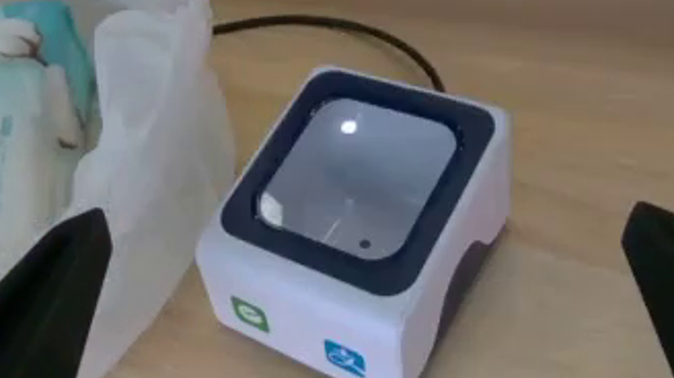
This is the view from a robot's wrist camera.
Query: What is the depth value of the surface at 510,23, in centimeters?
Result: about 42.5 cm
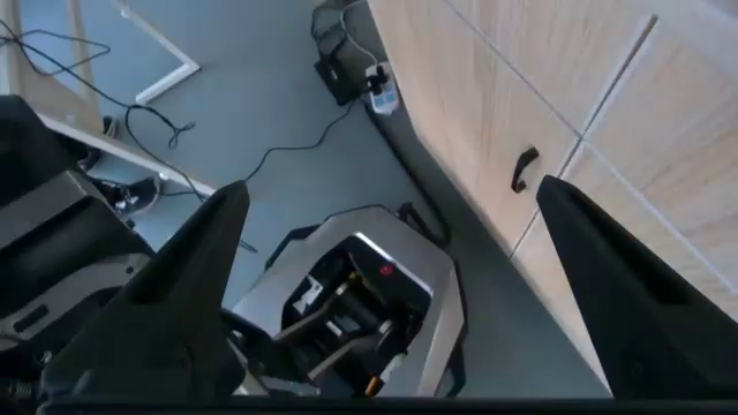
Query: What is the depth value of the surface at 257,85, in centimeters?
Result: about 136.1 cm
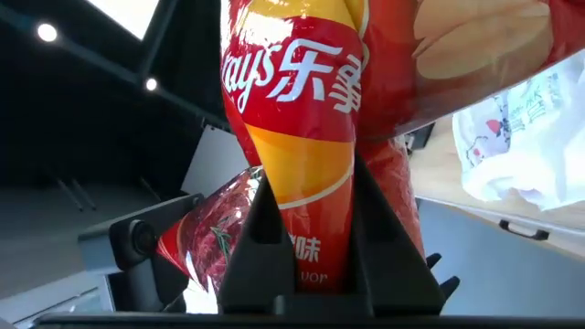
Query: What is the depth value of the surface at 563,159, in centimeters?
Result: about 31.1 cm
